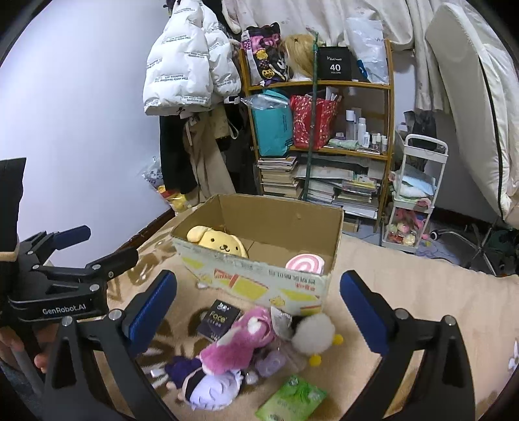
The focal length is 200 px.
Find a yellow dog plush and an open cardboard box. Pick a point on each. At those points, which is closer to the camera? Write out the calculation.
Yellow dog plush: pixel (221, 244), depth ≈ 33.6 cm
Open cardboard box: pixel (259, 282), depth ≈ 25.2 cm
Depths: 25.2 < 33.6
Closer to the camera: open cardboard box
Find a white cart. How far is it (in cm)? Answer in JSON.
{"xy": [412, 194], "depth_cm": 63.0}
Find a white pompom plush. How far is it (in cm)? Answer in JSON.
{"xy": [313, 334], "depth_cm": 20.7}
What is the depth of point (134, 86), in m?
0.838
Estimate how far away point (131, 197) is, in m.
1.054
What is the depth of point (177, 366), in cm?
19.4
